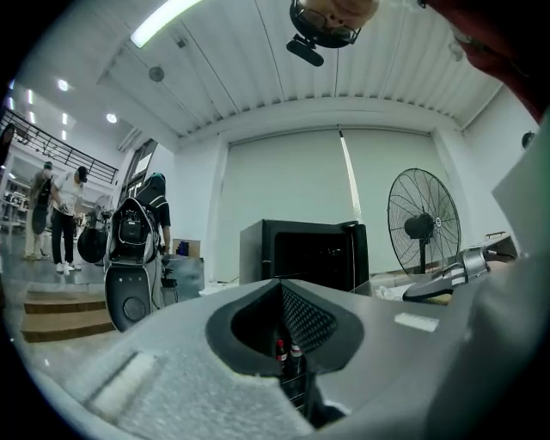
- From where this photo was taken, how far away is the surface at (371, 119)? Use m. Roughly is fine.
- about 1.4m
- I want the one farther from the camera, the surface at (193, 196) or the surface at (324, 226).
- the surface at (193, 196)
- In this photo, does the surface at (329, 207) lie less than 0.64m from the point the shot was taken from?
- nope
